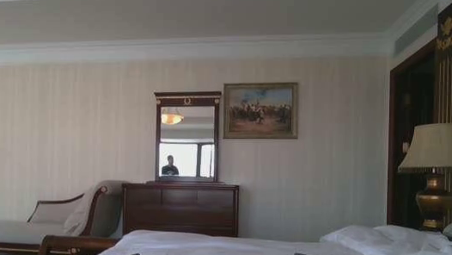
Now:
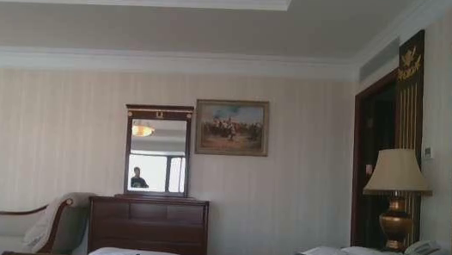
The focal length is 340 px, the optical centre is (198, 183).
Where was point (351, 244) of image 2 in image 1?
[388, 222]
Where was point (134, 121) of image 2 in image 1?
[163, 109]
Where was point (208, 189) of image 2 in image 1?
[238, 173]
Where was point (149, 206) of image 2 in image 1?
[180, 191]
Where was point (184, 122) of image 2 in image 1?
[212, 108]
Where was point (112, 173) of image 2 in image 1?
[143, 161]
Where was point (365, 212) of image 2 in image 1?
[402, 192]
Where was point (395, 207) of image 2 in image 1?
[433, 184]
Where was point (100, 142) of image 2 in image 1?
[131, 131]
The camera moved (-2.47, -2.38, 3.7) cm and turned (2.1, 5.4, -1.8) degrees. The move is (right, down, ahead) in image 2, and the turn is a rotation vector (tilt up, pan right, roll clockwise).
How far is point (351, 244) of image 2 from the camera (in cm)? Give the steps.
Same point in image 1: (388, 222)
Lens distortion: small
Corrected for the turn = (388, 222) rotated by (-2.1, -5.4, 1.8) degrees = (347, 238)
Disparity in y = 238 − 244 = -6 px, too small to triangulate
Estimated depth ≈ 354.9 cm
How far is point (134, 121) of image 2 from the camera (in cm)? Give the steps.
Same point in image 1: (163, 109)
Lens distortion: small
Corrected for the turn = (163, 109) rotated by (-2.1, -5.4, 1.8) degrees = (133, 119)
Disparity in y = 119 − 121 = -2 px, too small to triangulate
Estimated depth ≈ 368.9 cm
